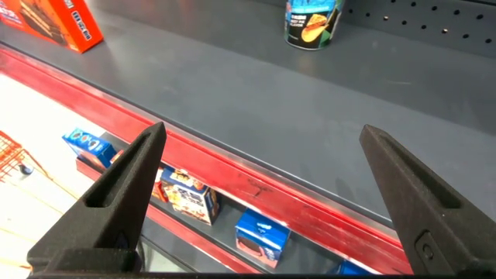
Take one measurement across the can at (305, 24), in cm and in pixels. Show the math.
Actual size ≈ 6.4 cm
Endpoints: (285, 24), (336, 24)
Size in pixels = 336 - 285 = 51 px
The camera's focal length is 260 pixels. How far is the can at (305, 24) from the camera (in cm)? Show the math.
Depth = focal length · actual size / size in pixels = 260 · 6.4 / 51 = 32.6 cm
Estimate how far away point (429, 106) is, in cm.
28.5
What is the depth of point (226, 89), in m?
0.282
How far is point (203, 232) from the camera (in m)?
0.533
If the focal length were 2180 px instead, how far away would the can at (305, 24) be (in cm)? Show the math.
Depth = focal length · actual size / size in pixels = 2180 · 6.4 / 51 = 273.6 cm
